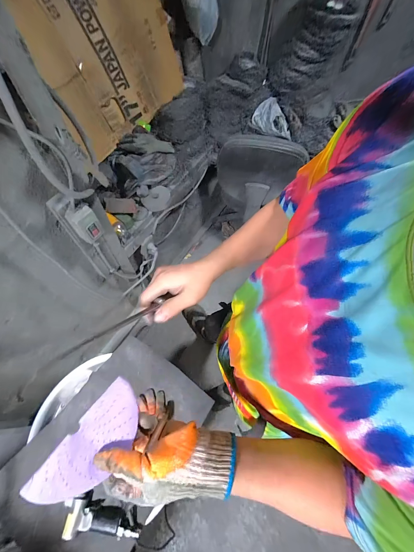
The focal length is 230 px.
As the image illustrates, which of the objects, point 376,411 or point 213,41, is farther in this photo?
point 213,41

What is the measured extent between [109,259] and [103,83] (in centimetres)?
60.0

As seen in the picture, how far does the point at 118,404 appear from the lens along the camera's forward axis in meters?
0.292

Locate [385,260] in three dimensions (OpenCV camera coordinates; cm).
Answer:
(14.4, -1.2, 18.9)

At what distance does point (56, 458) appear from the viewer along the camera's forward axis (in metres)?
0.274

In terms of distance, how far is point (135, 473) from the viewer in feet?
0.875

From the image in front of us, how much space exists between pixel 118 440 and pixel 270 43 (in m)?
1.593

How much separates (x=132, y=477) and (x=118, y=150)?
0.980 m

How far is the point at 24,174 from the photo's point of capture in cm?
53.2

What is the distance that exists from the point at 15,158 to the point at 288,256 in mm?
604

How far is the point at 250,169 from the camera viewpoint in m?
0.959

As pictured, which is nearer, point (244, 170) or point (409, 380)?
point (409, 380)

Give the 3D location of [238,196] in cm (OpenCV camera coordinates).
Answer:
(16.2, -40.8, 120.6)

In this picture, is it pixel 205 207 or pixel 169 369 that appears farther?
pixel 205 207

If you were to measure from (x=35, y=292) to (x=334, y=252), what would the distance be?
811 millimetres

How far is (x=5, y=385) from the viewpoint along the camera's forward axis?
30.22 inches

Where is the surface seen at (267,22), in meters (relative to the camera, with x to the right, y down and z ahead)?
(0.261, -1.102, 1.016)

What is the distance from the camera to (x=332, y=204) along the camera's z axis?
0.783 ft

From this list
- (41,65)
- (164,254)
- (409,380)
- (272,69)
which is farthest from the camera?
(164,254)

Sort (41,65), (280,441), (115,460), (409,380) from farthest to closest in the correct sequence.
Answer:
(41,65) > (280,441) > (115,460) > (409,380)

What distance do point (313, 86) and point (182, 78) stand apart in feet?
1.904

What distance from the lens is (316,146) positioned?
3.219 feet

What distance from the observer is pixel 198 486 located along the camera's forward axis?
0.269m
